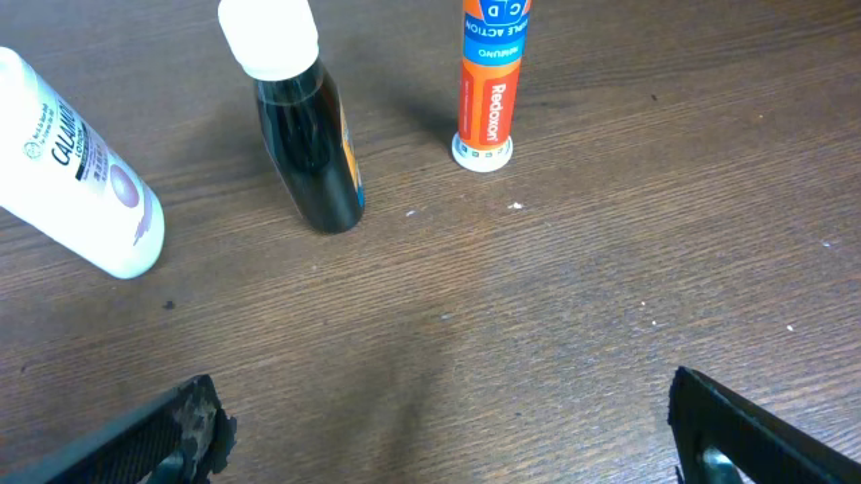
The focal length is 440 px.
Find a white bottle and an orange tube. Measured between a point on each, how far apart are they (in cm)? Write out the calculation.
White bottle: at (74, 168), depth ≈ 17.2 cm
Orange tube: at (490, 81), depth ≈ 19.9 cm
Offset in the image plane ≈ 17.5 cm
Depth offset = 19.9 - 17.2 = 2.7 cm
Total distance = √(offset in the image plane² + depth offset²) = √(17.5² + 2.7²) = 17.7 cm
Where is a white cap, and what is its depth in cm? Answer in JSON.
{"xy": [271, 36], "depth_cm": 14.1}
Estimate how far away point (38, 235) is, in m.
0.238
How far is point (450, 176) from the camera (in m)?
0.246
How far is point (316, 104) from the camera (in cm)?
16.4
